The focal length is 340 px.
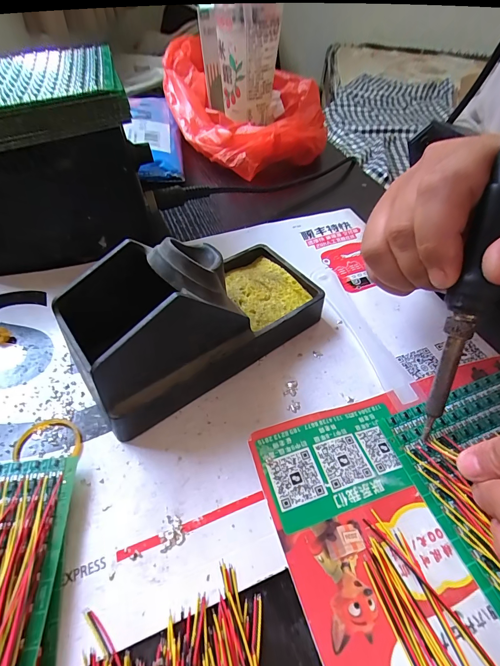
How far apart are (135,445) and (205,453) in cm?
3.8

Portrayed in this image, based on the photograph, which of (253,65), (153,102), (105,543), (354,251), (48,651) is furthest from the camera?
(153,102)

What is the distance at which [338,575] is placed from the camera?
14.6 cm

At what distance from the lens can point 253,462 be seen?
0.175m

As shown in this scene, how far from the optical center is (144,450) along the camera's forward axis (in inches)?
7.10

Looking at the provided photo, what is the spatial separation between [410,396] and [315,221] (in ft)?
0.605

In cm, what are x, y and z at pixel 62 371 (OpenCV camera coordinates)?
(-11.5, 2.4, 21.0)

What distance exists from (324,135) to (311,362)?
312mm

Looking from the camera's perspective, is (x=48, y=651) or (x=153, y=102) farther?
(x=153, y=102)

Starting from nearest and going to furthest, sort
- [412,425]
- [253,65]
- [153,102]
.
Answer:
[412,425], [253,65], [153,102]

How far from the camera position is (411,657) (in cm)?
12.8

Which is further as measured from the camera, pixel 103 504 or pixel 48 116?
pixel 48 116

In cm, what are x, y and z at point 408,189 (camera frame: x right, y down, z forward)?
(7.8, -7.0, 16.7)

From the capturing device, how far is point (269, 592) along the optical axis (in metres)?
0.144

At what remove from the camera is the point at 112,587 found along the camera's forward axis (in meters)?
0.143

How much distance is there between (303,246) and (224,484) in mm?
206

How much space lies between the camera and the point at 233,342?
0.651ft

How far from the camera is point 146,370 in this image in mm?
171

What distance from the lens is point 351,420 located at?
0.624 feet

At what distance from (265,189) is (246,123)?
0.137 metres

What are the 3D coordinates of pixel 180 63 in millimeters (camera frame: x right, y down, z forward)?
(-85, -330, 418)

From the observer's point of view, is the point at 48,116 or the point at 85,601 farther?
the point at 48,116

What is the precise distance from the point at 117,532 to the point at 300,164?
0.385 metres
